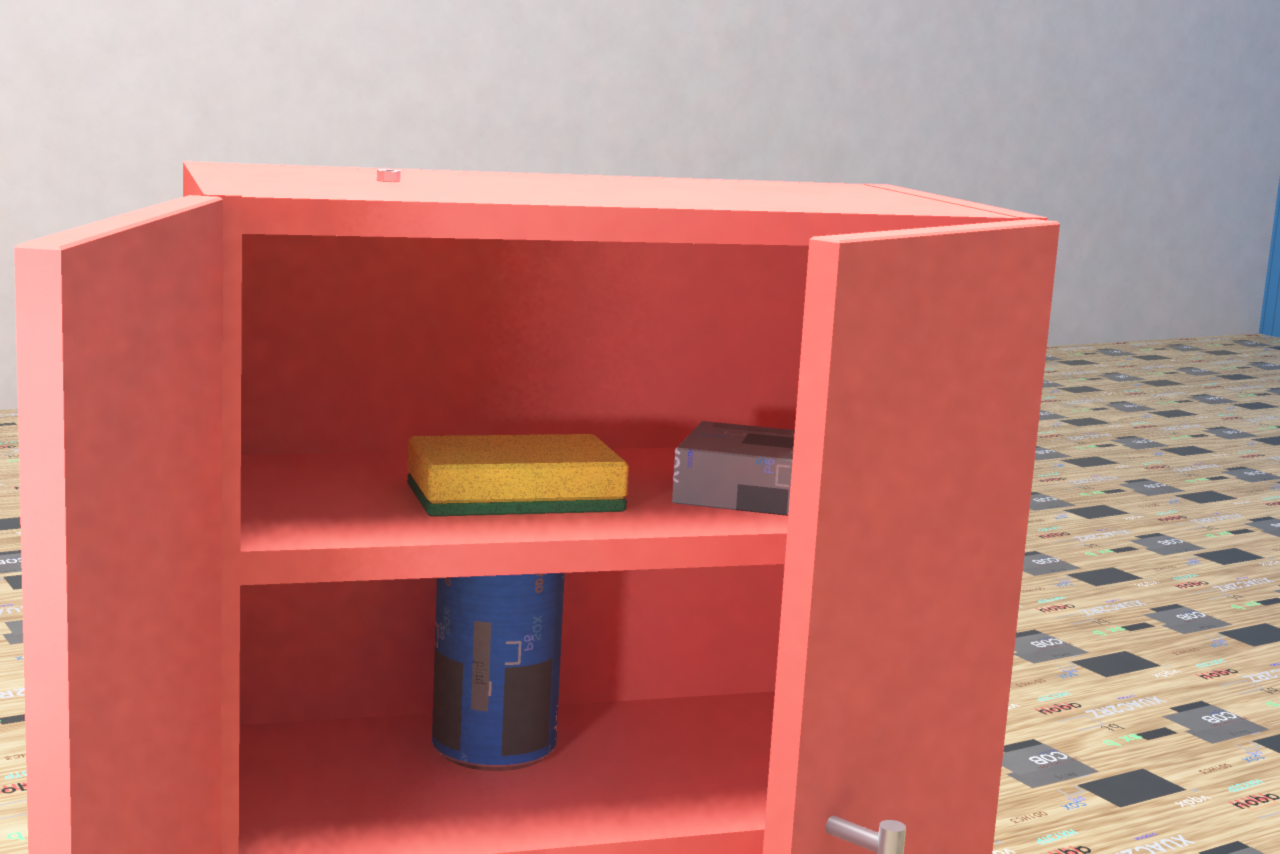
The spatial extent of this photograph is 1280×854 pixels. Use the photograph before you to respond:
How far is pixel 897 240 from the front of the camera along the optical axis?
0.689 metres

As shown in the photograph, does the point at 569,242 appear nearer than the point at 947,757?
No

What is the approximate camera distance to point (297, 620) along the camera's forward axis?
0.922 metres

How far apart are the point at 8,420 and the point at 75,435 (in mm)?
2584

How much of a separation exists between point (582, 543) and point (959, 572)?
17.2cm

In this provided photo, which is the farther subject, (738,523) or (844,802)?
(738,523)

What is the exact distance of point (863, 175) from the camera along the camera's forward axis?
3.953 meters

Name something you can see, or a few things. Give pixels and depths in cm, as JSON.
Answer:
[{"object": "sponge", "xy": [516, 474], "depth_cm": 80.4}]

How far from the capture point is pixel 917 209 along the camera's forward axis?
0.820 metres

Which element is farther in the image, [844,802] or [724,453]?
[724,453]

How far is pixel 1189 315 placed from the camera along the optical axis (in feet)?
15.273

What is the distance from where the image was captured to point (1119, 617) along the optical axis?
87.41 inches

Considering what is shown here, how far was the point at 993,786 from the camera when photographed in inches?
33.47

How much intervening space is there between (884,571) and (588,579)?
0.274m

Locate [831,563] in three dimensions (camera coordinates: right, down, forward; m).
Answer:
(0.078, 0.055, 0.695)

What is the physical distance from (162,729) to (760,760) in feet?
1.206

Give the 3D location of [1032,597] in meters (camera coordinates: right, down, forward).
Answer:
(0.522, 0.227, 2.284)

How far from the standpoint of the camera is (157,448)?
24.56 inches
